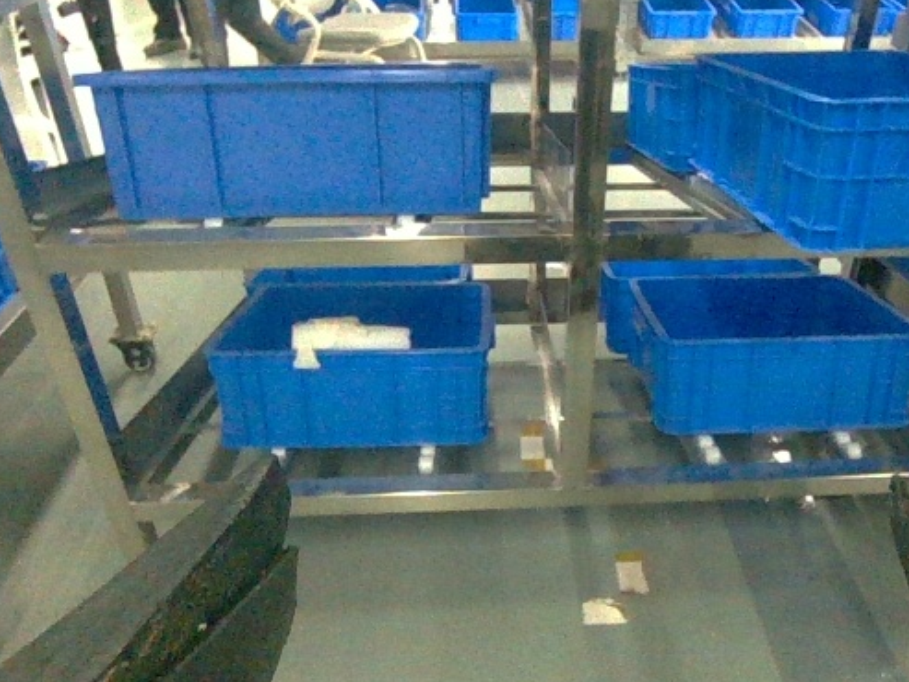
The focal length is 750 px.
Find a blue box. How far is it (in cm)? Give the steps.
Location: (262, 141)
Edges: (105, 145), (487, 137)
Span in pixels = √((487 − 105)² + (145 − 137)²) = 382 px
True span ≈ 45.0 cm
Distance from the camera = focal length × true span / span in pixels = 750 × 45.0 / 382 = 88.4 cm
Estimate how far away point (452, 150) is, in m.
0.896
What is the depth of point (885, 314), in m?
1.292
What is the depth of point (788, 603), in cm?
125.1
